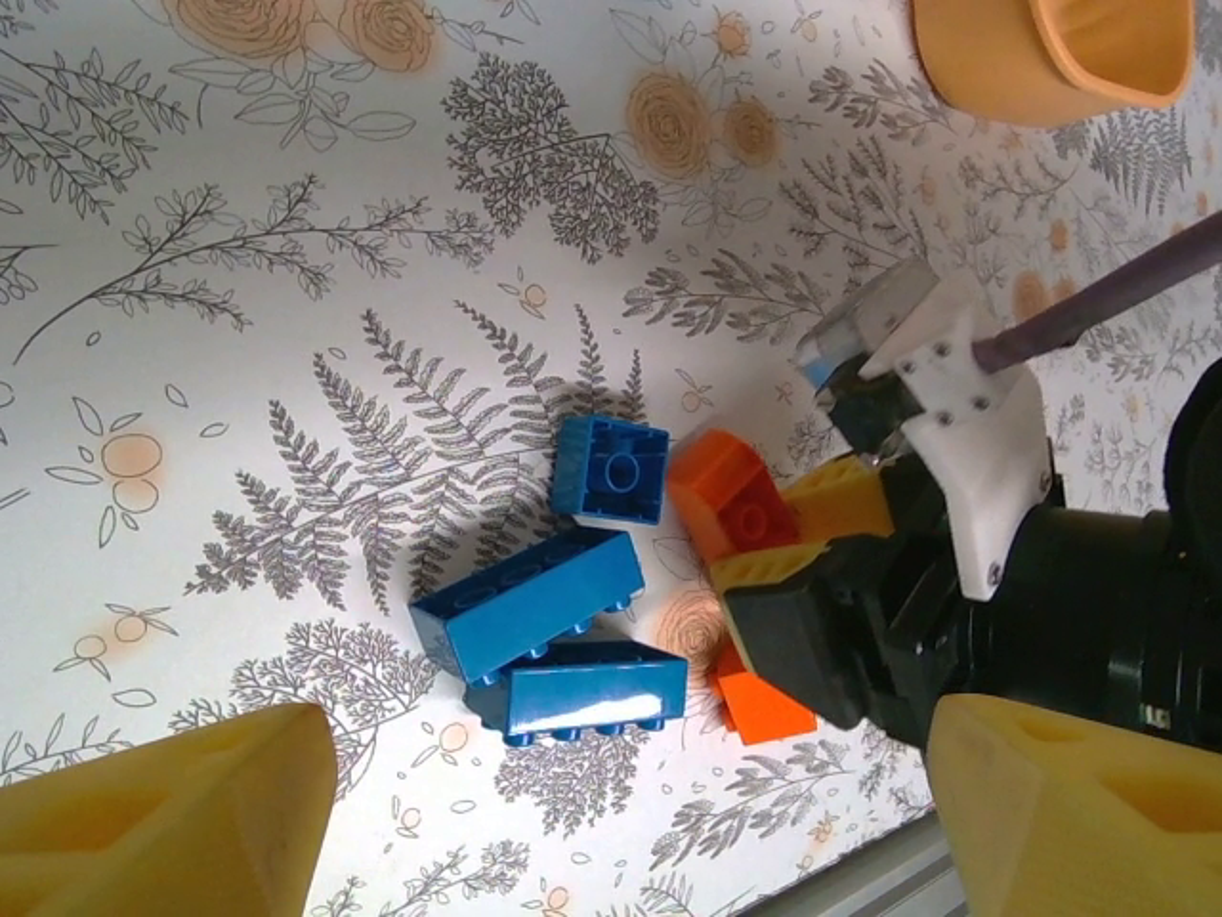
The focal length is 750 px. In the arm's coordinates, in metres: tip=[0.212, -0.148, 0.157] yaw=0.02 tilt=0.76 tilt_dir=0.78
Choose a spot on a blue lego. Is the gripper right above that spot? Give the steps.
Blue lego: pixel (608, 459)
Going straight down, the gripper lands at: (344, 603)
Error right in the picture ≈ 0.076 m
Error up in the picture ≈ 0.040 m
Picture right, in the arm's axes = (cos(yaw), sin(yaw)) = (cos(0.02), sin(0.02)) = (1.000, 0.020)
Picture up, in the arm's axes = (-sin(yaw), cos(yaw)) = (-0.020, 1.000)
Move = error right · picture right + error up · picture up = 0.076 · (1.000, 0.020) + 0.040 · (-0.020, 1.000) = (0.075, 0.042) m
Target = tip + move = (0.212, -0.148) + (0.075, 0.042) = (0.287, -0.106) m
Length of the move = √(0.075² + 0.042²) = 0.086 m
Lined up (within 0.02 m)? 0.086 ≥ 0.02, so no
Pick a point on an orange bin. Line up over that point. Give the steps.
Orange bin: pixel (1020, 62)
Going straight down, the gripper lands at: (344, 603)
Error right in the picture ≈ 0.275 m
Error up in the picture ≈ 0.218 m
Picture right, in the arm's axes = (cos(yaw), sin(yaw)) = (cos(0.02), sin(0.02)) = (1.000, 0.020)
Picture up, in the arm's axes = (-sin(yaw), cos(yaw)) = (-0.020, 1.000)
Move = error right · picture right + error up · picture up = 0.275 · (1.000, 0.020) + 0.218 · (-0.020, 1.000) = (0.271, 0.224) m
Target = tip + move = (0.212, -0.148) + (0.271, 0.224) = (0.483, 0.076) m
Length of the move = √(0.271² + 0.224²) = 0.352 m
Lined up before the move (within 0.02 m)? 0.352 ≥ 0.02, so no
